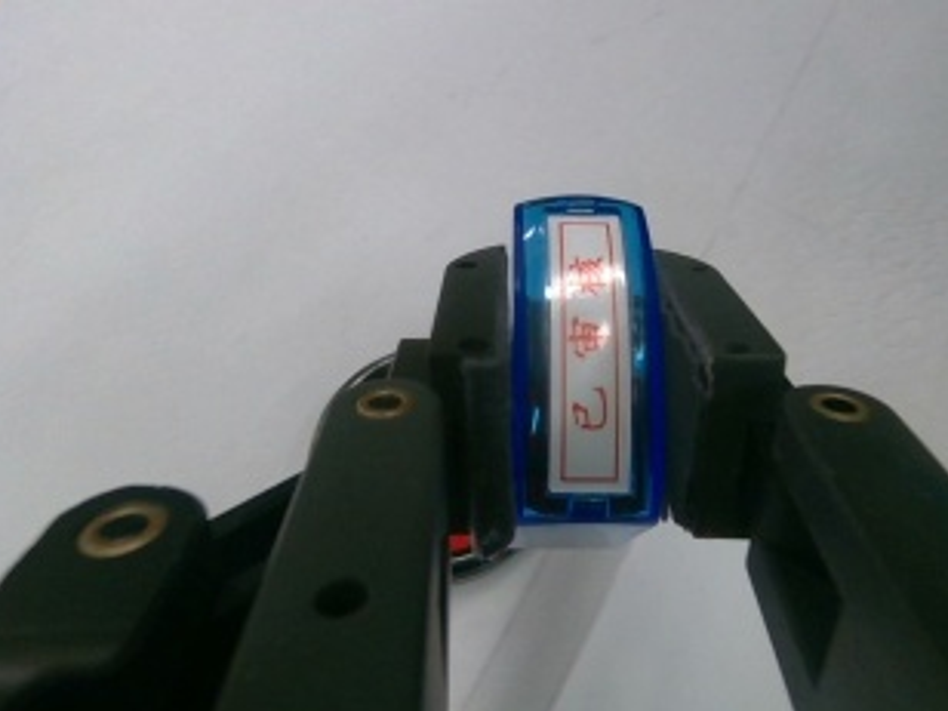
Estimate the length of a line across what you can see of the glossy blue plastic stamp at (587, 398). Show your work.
True size ~ 5.5 cm
Endpoints: (587, 198), (587, 543)
Size in pixels = 543 - 198 = 345 px
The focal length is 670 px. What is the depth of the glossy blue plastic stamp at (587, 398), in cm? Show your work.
Distance from the camera = focal length * true size / size in pixels = 670 * 5.5 / 345 = 10.7 cm
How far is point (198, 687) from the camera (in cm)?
6.0
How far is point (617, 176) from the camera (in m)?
0.258
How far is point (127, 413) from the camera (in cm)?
19.6
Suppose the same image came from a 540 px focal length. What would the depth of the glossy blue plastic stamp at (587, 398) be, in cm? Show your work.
Distance from the camera = focal length * true size / size in pixels = 540 * 5.5 / 345 = 8.6 cm
